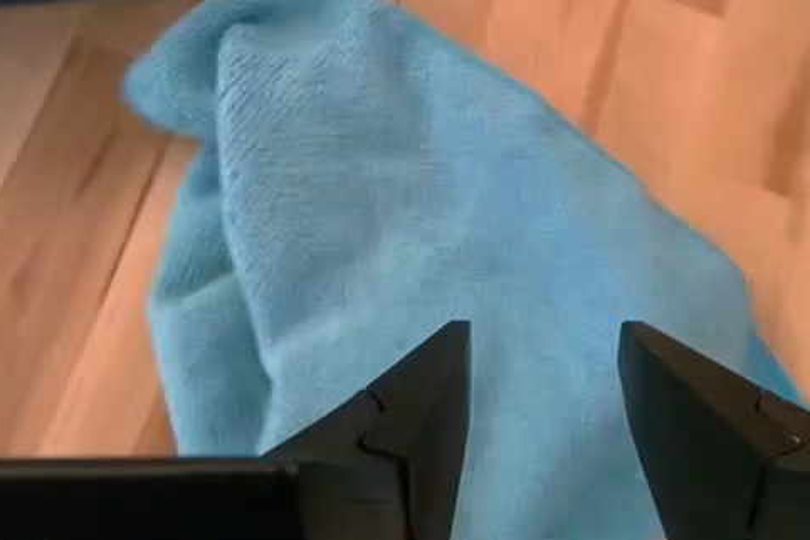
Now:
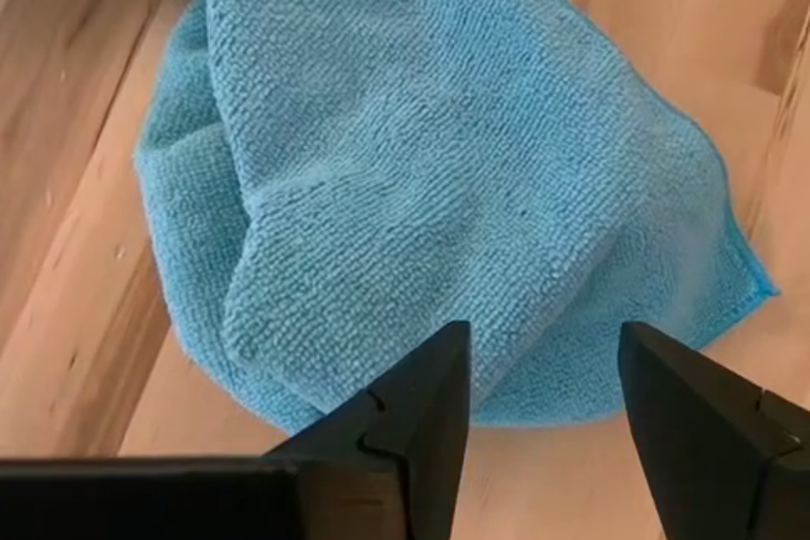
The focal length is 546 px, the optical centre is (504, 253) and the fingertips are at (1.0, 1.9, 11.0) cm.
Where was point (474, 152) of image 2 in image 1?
[496, 294]
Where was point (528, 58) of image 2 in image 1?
[544, 195]
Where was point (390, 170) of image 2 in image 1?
[412, 319]
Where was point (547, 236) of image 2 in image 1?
[576, 384]
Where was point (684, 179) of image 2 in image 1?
[707, 306]
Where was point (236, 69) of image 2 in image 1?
[251, 226]
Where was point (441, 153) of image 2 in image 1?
[462, 297]
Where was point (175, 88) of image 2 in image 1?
[187, 237]
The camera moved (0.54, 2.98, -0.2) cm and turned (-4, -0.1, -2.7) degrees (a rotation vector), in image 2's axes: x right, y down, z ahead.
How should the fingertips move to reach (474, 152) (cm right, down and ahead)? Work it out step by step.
Match in image 1: (496, 294)
Lens distortion: small
Corrected for the turn = (496, 294) rotated by (4, 0.1, 2.7) degrees = (496, 255)
Parallax in y = 255 − 152 = 103 px
Pixels from centre = 255 − 253 = 2 px
Depth = (focal length × move down − pixels from centre × move ahead) ÷ parallax = (546 × 2.98 − 2 × (-0.2)) ÷ 103 = (1627.08 − (-0.4)) ÷ 103 = 1627.48 ÷ 103 = 15.8 cm
Right of the camera = (x − centre x) × depth ÷ focal length = (474 − 504) × 15.8 ÷ 546 = -0.9 cm
Down from the camera = (y − centre y) × depth ÷ focal length = (152 − 253) × 15.8 ÷ 546 = -2.9 cm
From the fingertips = (right, down, depth) − fingertips = (-0.9, -2.9, 15.8) − (1.0, 1.9, 11.0) = (-1.9, -4.8, 4.8) cm
Would the fingertips close on that exact spot? no
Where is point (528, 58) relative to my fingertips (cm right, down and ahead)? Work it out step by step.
Match in image 1: (544, 195)
Lens distortion: small
Corrected for the turn = (544, 195) rotated by (4, 0.1, 2.7) degrees = (549, 158)
Parallax in y = 158 − 58 = 100 px
Pixels from centre = 158 − 253 = -95 px
Depth = (focal length × move down − pixels from centre × move ahead) ÷ parallax = (546 × 2.98 − (-95) × (-0.2)) ÷ 100 = (1627.08 − 19) ÷ 100 = 1608.08 ÷ 100 = 16.1 cm
Right of the camera = (x − centre x) × depth ÷ focal length = (528 − 504) × 16.1 ÷ 546 = 0.7 cm
Down from the camera = (y − centre y) × depth ÷ focal length = (58 − 253) × 16.1 ÷ 546 = -5.8 cm
From the fingertips = (right, down, depth) − fingertips = (0.7, -5.8, 16.1) − (1.0, 1.9, 11.0) = (-0.3, -7.7, 5.1) cm
Would the fingertips close on that exact spot? no
